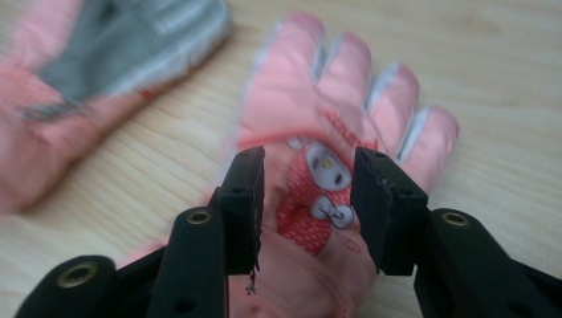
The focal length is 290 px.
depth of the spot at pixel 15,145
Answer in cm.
about 14.3 centimetres
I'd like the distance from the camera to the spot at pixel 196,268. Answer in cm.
about 5.5 centimetres
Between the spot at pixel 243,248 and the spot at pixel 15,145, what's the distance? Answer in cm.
about 14.4 centimetres
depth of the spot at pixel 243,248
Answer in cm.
about 7.4 centimetres
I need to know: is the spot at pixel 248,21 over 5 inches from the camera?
yes
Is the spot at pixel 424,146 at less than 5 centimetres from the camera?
no
